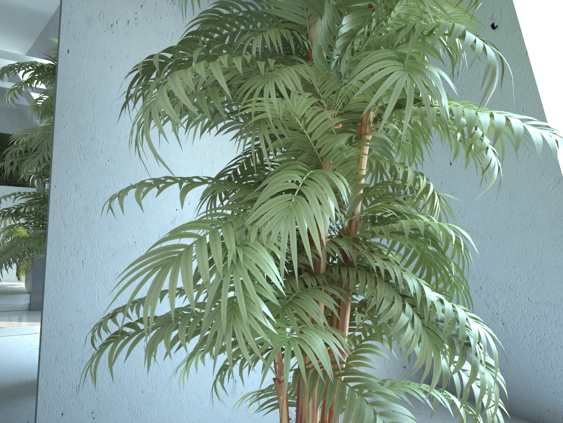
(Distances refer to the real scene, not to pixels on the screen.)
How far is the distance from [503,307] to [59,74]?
207 cm

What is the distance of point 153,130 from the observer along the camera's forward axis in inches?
77.0

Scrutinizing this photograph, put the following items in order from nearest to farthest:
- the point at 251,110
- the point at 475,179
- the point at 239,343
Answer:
the point at 239,343 < the point at 251,110 < the point at 475,179

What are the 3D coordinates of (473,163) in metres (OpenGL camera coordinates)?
(0.73, 0.18, -1.86)

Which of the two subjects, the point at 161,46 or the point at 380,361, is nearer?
the point at 161,46

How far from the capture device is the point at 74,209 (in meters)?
1.78

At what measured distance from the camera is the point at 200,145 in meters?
2.08

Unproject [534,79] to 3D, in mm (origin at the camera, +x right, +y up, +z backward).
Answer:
(790, 412, -1525)

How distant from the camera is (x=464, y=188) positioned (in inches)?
77.2

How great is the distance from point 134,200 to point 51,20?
70 centimetres

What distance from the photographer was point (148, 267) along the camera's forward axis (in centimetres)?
72

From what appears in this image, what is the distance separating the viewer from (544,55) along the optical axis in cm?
155

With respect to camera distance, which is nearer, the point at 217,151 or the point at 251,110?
the point at 251,110

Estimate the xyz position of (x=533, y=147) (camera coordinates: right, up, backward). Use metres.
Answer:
(0.86, 0.22, -1.66)

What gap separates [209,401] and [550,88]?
70.5 inches

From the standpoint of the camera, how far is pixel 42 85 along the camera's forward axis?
173cm

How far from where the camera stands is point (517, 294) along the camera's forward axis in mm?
2095

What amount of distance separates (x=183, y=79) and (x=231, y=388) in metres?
1.77

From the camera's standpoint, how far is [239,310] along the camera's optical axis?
72cm

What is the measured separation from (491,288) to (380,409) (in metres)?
0.91

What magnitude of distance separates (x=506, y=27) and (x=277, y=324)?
1221 millimetres

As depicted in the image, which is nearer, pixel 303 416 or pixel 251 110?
pixel 251 110

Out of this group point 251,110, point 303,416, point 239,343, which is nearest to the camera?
point 239,343
